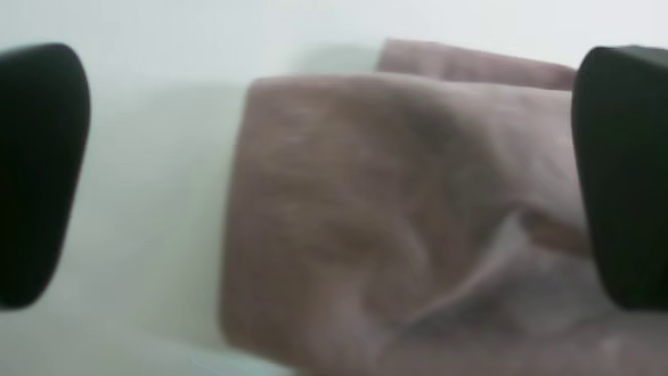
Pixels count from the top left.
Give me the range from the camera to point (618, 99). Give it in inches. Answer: 3.3
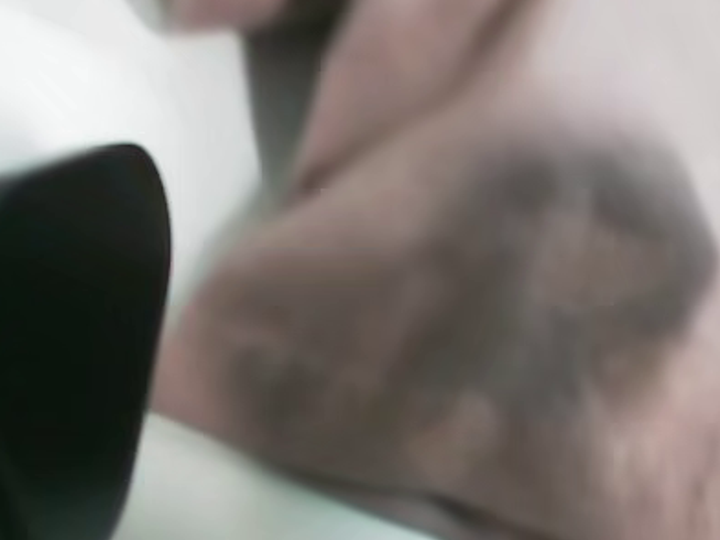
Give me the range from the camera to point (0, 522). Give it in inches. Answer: 3.4
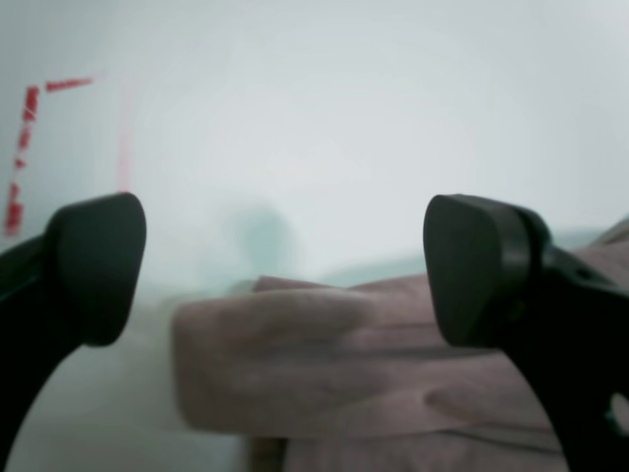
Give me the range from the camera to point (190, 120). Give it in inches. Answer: 9.5
